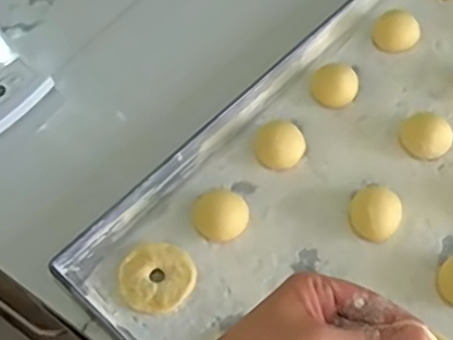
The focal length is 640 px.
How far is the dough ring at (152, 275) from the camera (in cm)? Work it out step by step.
Edge pixels: (116, 279), (197, 279)
Physical size ≈ 6.6 cm
Apparent size = 197 - 116 = 81 px
Distance = focal length · physical size / apparent size = 640 · 6.6 / 81 = 52.1 cm
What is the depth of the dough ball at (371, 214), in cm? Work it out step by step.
Edge pixels: (375, 184), (375, 243)
Physical size ≈ 5.1 cm
Apparent size = 243 - 184 = 59 px
Distance = focal length · physical size / apparent size = 640 · 5.1 / 59 = 55.3 cm
